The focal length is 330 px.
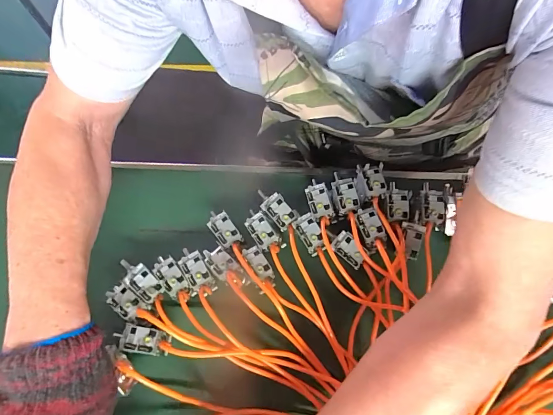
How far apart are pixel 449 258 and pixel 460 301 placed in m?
0.04

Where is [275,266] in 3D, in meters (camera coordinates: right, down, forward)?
(-0.001, 0.062, 0.345)

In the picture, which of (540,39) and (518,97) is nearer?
(540,39)

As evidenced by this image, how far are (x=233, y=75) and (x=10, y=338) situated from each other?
29.5 cm

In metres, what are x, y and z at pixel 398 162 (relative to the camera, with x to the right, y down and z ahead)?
(0.173, -0.063, 0.466)

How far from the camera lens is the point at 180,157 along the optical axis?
1.672 ft

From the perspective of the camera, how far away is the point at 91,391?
0.26 metres

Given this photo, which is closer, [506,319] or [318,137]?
[506,319]

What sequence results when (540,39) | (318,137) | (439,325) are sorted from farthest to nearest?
(318,137) → (439,325) → (540,39)

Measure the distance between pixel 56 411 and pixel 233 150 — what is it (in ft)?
1.25

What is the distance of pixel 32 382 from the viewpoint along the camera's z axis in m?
0.25

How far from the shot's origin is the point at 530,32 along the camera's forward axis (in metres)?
0.16

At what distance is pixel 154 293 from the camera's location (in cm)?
34.7

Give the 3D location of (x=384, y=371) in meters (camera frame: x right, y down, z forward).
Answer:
(0.081, 0.124, 0.247)

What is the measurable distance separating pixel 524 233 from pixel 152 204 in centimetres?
46.4

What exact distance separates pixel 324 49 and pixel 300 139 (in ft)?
0.74

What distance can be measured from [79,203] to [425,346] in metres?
0.32

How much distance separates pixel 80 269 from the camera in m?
0.29

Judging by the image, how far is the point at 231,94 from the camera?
0.51 metres

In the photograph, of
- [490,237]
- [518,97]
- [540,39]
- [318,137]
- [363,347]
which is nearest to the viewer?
[540,39]

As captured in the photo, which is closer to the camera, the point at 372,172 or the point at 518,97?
the point at 518,97

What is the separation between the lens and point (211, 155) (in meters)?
0.52

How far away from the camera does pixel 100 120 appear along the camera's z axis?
1.100ft
